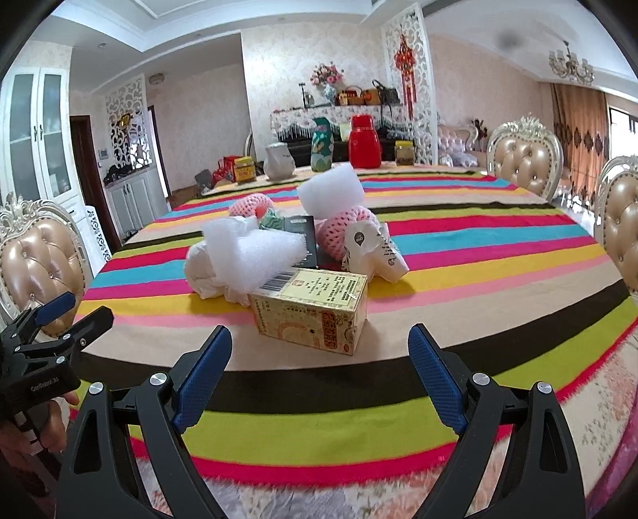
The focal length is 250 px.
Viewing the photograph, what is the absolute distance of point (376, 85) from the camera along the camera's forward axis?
2.357m

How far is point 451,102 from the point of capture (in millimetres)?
2655

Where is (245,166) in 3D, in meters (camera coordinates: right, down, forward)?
(-0.314, -0.403, 0.927)

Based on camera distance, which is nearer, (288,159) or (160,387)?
(160,387)

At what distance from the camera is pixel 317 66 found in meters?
2.185

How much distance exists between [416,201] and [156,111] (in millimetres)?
4594

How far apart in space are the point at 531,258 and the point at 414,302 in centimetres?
24.2

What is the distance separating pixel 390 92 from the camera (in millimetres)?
2318

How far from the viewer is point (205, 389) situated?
3.25 inches

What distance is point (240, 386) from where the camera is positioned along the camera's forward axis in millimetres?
179

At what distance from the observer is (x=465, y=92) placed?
2571mm

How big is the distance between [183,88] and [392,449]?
4583 millimetres

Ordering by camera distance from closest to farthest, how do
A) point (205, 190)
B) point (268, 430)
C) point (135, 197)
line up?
point (268, 430) → point (135, 197) → point (205, 190)

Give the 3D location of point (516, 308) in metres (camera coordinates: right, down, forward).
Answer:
(0.220, 0.050, 0.209)

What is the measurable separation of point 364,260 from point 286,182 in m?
0.682

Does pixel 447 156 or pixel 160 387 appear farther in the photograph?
pixel 447 156

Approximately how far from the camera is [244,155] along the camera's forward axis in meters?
2.731

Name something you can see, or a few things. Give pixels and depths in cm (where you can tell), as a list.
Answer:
- box (315, 308): 18.9 cm
- pink net (339, 232)
- black booklet (303, 236)
- white paper bag (371, 248): 26.0 cm
